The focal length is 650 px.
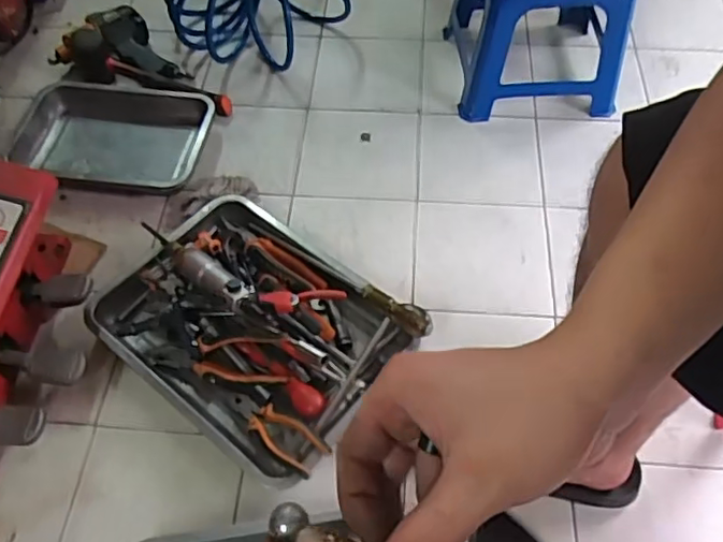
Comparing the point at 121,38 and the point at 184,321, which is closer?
the point at 184,321

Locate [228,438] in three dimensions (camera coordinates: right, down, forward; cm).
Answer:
(-16.3, 20.5, 79.2)

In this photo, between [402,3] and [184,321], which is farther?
[402,3]

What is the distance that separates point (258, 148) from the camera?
1101mm

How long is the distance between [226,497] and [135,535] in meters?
0.11

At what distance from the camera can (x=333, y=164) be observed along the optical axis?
3.620ft

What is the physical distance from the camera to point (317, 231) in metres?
1.01

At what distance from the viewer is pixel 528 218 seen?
1.02 m

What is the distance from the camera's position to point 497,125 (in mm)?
1146

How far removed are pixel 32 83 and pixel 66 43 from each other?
0.10 meters

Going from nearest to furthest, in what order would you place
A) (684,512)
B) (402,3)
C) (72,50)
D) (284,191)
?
(684,512) < (284,191) < (72,50) < (402,3)

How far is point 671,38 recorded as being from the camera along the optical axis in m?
1.41

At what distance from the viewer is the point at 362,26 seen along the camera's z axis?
1.28m

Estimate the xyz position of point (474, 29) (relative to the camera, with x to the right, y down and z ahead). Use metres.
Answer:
(0.222, -0.476, 1.273)

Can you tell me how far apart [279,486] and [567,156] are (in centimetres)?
71.1

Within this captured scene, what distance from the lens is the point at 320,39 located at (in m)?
1.26

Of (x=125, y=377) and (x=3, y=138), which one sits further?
(x=3, y=138)

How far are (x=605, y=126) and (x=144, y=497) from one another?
0.93 metres

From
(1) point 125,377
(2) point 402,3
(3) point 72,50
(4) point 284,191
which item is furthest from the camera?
(2) point 402,3

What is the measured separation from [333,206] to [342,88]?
28.3cm

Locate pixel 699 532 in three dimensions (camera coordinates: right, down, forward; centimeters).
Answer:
(39.2, 30.4, 74.8)

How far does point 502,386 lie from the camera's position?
0.26 metres

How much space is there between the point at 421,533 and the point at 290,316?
617 millimetres
